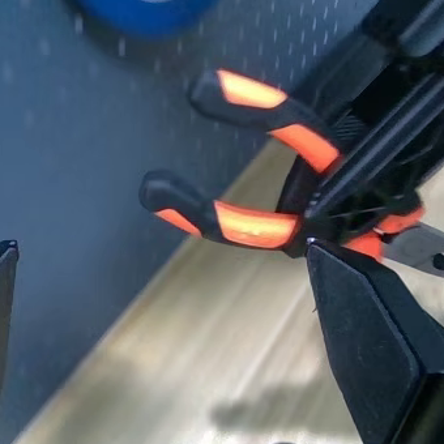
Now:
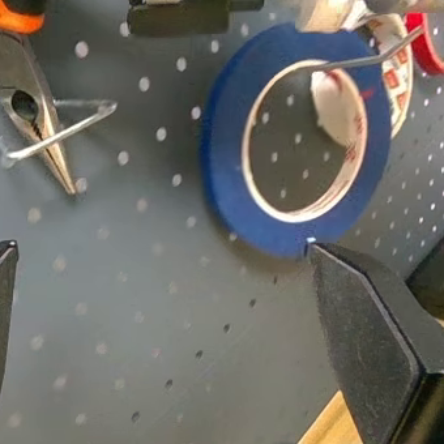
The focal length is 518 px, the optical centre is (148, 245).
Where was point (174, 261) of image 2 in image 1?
[8, 45]
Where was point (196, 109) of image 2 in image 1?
out of view
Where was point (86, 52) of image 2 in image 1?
out of view
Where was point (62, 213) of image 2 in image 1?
out of view
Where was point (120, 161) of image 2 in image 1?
out of view
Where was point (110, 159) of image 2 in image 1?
out of view
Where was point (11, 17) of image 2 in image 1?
out of view
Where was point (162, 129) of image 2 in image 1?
out of view
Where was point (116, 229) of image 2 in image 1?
out of view
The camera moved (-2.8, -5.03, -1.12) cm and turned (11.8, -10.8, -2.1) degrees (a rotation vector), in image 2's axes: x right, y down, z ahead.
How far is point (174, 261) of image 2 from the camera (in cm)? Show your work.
In image 1: (8, 45)
Lens distortion: small
Without the rotation = (8, 45) rotated by (-11.8, 10.8, 2.1) degrees = (119, 162)
Parallax in y = 162 - 261 = -99 px
Pixels from centre = 162 - 245 = -83 px
Depth = (focal length · move down - pixels from centre · move ahead) / parallax = (518 · (-5.03) - (-83) · (-1.12)) / (-99) = (-2605.54 - 92.96) / (-99) = -2698.5 / (-99) = 27.3 cm
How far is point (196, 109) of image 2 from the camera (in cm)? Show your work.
In image 1: out of view, so can't triangulate
Depth by eye ≈ 26.1 cm
